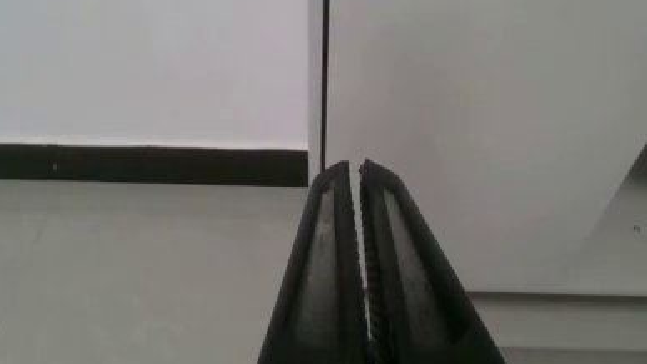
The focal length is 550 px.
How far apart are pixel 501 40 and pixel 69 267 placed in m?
0.58

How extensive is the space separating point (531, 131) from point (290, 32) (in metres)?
0.32

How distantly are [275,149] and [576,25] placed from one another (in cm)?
44.9

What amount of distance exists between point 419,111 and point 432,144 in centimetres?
3.2

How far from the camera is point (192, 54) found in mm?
624

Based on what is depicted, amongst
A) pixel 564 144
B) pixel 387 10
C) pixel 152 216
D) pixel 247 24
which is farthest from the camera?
pixel 152 216

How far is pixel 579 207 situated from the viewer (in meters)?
0.43

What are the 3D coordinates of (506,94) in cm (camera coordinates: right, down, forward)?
(11.7, -5.6, 35.3)

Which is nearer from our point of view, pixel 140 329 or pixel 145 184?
pixel 140 329

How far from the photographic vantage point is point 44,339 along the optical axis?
612mm

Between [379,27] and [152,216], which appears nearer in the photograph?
[379,27]

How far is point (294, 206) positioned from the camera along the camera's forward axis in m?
0.73

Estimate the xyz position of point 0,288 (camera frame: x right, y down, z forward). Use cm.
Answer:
(-39.8, 13.1, 65.3)

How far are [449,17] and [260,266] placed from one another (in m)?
0.44

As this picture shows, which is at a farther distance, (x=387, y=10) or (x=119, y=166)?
(x=119, y=166)

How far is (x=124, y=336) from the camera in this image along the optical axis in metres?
0.62

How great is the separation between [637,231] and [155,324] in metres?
0.54

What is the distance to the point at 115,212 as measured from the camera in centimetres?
72.1

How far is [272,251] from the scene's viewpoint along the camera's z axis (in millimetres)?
690

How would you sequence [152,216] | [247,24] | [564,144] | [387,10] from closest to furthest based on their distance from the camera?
[387,10] < [564,144] < [247,24] < [152,216]

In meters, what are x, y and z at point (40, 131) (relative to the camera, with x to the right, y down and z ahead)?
(-0.371, -0.066, 0.703)

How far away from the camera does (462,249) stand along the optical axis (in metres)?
0.47

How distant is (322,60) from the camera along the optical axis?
13.12 inches
